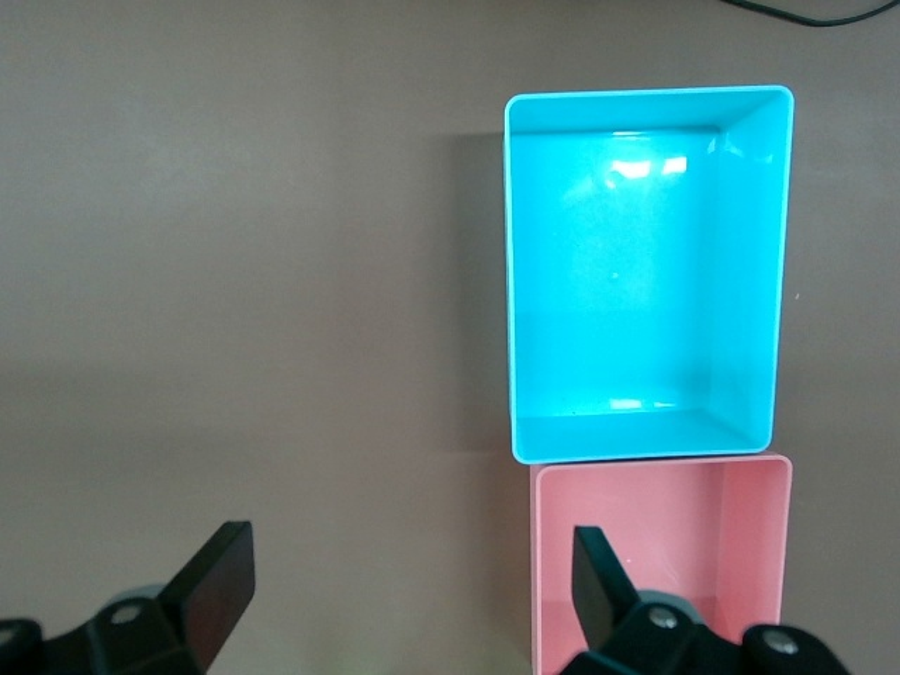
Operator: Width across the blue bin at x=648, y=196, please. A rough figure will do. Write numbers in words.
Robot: Two hundred forty-nine millimetres
